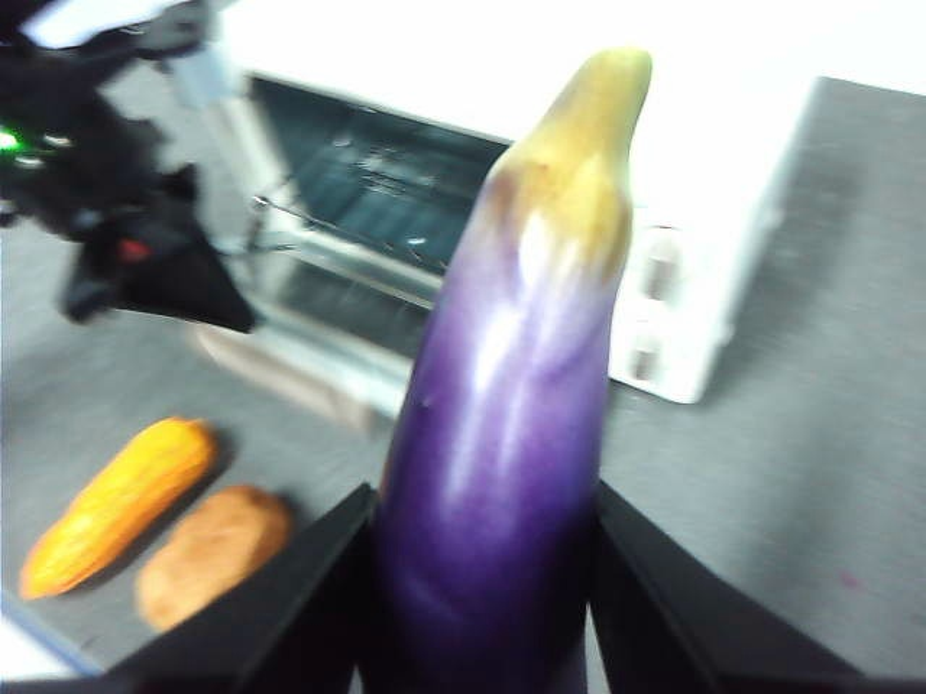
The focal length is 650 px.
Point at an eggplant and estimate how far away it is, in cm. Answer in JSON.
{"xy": [507, 433], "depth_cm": 8.7}
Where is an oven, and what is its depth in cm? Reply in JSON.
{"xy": [693, 260], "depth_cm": 32.7}
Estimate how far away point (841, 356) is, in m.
0.469
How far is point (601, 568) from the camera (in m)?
0.097
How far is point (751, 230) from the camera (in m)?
0.303
